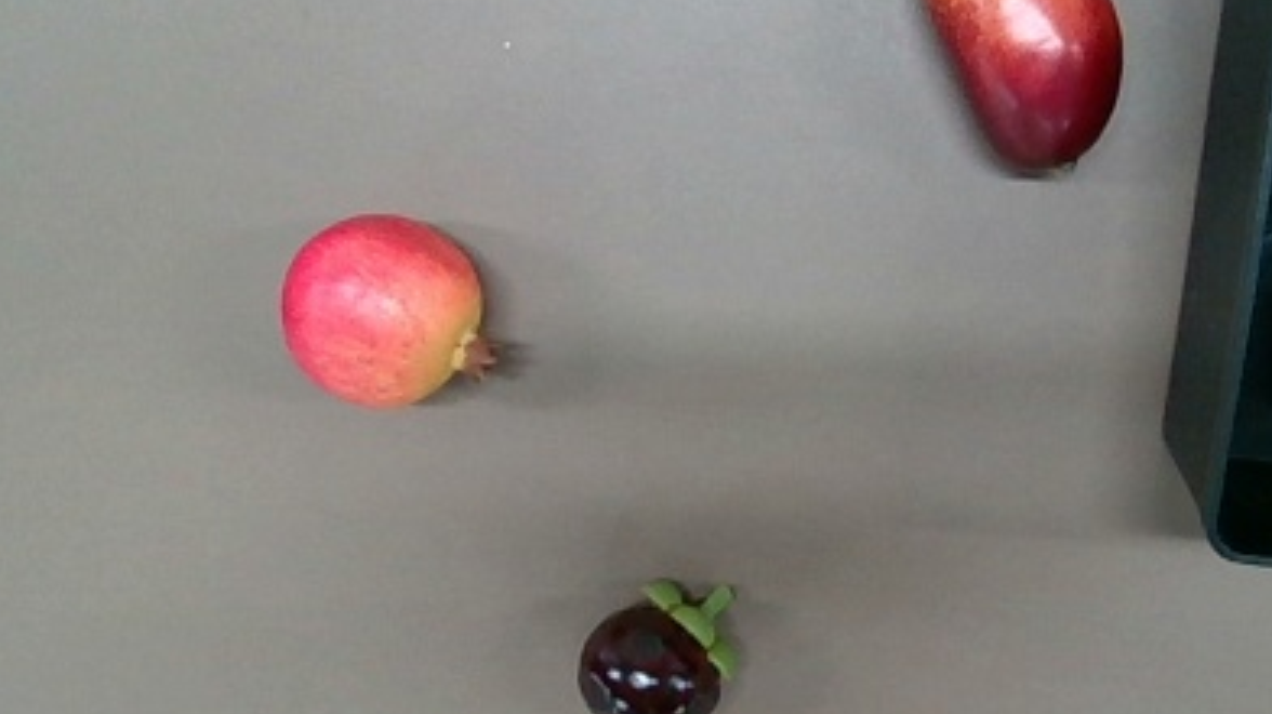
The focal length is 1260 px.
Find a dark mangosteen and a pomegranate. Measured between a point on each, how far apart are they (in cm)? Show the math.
Dark mangosteen: pixel (653, 663), depth ~ 51.9 cm
Pomegranate: pixel (384, 309), depth ~ 47.7 cm
Difference across the image ~ 17.6 cm
Depth difference = 51.9 - 47.7 = 4.2 cm
Straight-line distance = sqrt(difference across the image**2 + depth difference**2) = sqrt(17.6**2 + 4.2**2) = 18.1 cm
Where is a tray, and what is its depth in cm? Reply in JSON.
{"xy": [1254, 235], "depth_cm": 42.5}
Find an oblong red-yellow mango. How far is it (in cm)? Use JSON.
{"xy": [1023, 4], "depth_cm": 45.7}
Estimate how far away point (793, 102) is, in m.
0.521
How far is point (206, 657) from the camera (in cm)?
58.5
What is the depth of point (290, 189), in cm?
54.0
